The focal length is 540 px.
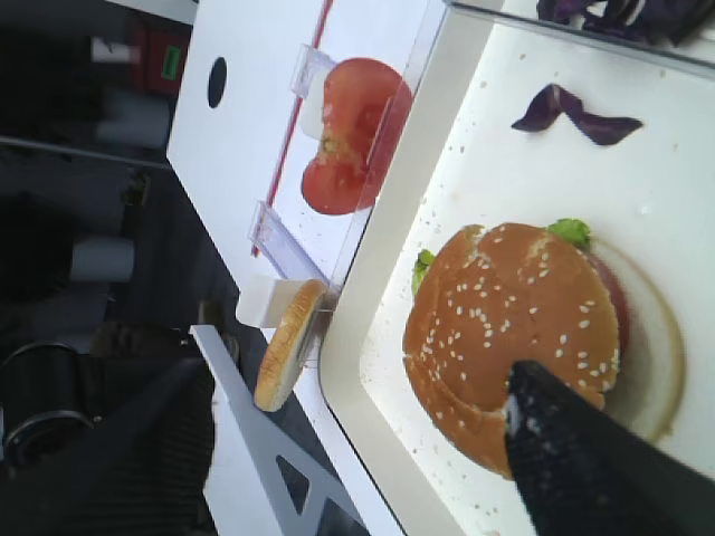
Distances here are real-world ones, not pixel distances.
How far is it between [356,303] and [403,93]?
0.411 ft

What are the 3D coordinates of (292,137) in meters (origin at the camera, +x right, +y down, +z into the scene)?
(-0.057, -0.095, 0.456)

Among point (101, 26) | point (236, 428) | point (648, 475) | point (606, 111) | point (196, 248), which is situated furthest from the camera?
point (101, 26)

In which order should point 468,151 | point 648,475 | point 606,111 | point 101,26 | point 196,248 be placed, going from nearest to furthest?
point 648,475 → point 606,111 → point 468,151 → point 196,248 → point 101,26

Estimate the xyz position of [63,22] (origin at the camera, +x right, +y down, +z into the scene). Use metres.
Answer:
(-1.524, -1.171, 2.818)

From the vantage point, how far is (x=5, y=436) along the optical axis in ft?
1.312

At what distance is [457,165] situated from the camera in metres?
0.288

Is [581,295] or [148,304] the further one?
[148,304]

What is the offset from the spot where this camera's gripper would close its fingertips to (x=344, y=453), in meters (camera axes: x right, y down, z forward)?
(-0.010, 0.100, 0.240)

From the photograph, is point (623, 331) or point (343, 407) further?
point (343, 407)

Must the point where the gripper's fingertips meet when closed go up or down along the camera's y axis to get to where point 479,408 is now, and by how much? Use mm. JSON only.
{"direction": "down", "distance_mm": 21}

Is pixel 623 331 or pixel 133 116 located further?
pixel 133 116

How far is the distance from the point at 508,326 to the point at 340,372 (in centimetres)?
18.1

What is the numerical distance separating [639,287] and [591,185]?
5.0 centimetres

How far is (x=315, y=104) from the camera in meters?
0.299

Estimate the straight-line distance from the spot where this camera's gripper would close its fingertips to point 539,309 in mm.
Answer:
83

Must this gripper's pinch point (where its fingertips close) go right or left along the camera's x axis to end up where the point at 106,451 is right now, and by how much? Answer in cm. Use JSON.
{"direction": "left", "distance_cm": 3.7}

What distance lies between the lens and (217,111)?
615 millimetres

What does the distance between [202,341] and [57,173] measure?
3260mm

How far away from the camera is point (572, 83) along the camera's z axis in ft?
0.766

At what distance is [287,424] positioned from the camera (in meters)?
0.494

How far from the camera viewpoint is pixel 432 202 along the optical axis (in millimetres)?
301

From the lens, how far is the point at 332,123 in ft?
0.971

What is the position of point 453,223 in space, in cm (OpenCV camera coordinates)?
(4.9, -1.4, 28.7)

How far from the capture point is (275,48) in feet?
1.635

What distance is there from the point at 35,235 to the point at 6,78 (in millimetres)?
965

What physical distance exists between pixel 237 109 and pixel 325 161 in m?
0.297
